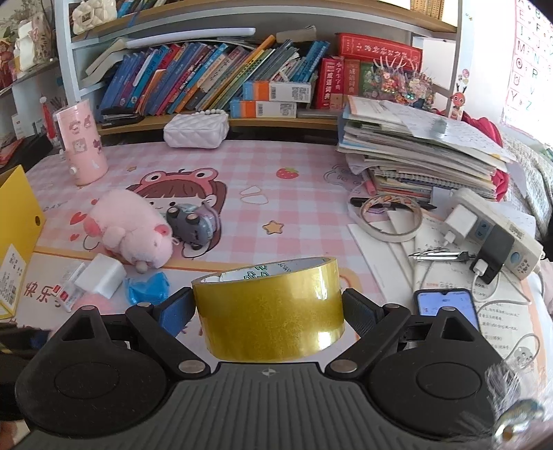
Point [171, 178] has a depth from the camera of 16in.
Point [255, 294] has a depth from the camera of 4in.
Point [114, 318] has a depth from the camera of 3in.
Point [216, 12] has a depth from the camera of 17in.
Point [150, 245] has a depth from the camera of 10in.
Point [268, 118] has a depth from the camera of 21in.
